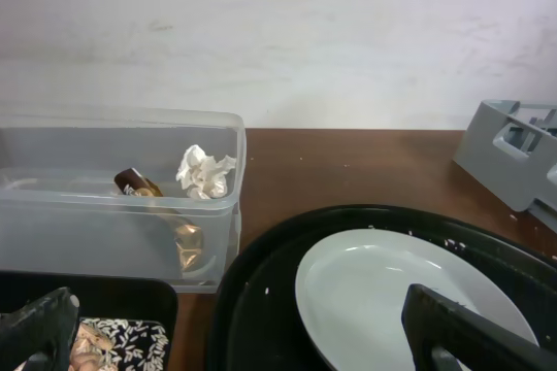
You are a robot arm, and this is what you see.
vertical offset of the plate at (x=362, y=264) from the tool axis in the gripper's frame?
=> 0.150 m down
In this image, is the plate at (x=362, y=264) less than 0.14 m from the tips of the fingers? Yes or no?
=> no
